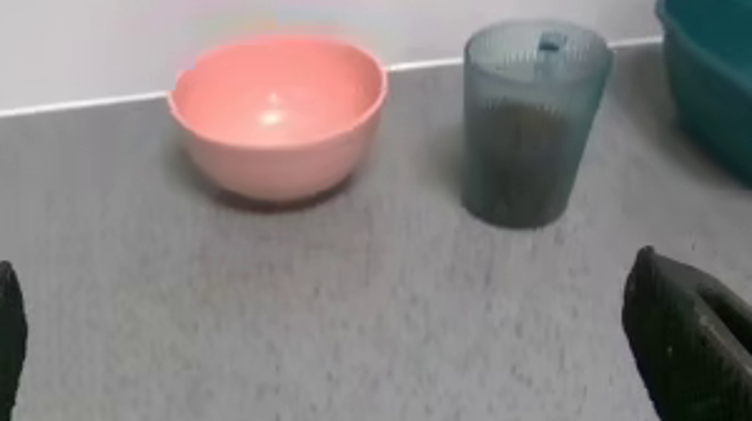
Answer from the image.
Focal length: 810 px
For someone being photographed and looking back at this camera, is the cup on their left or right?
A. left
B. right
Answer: A.
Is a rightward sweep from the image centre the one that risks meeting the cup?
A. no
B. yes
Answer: B.
